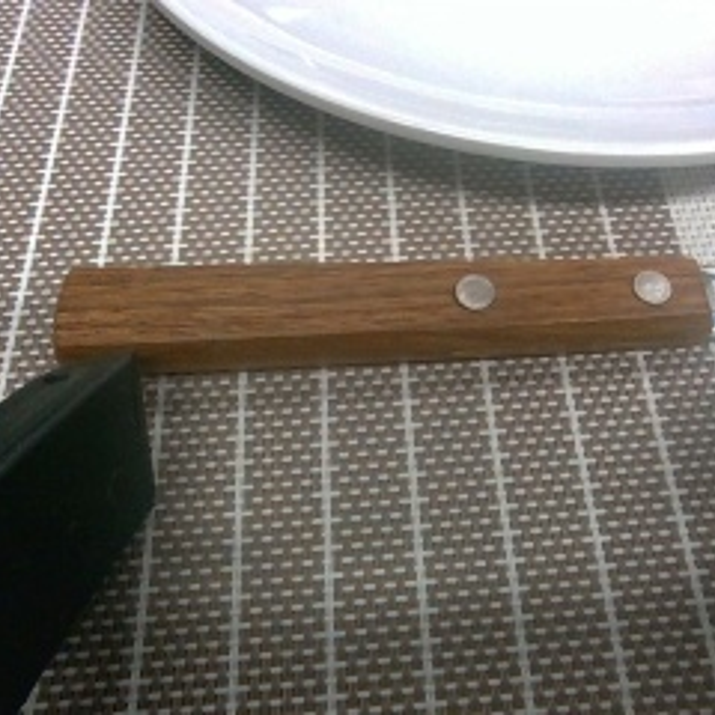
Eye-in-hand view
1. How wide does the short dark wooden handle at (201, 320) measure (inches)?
I'd put it at 0.6 inches.
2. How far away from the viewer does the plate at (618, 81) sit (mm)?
About 127 millimetres from the camera.
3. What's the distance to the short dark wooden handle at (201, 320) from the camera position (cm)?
It's about 9.3 centimetres away.
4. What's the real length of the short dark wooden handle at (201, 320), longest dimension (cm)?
Estimated 9.6 centimetres.
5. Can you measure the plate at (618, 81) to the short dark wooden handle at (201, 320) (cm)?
Around 9.3 centimetres, point to point.
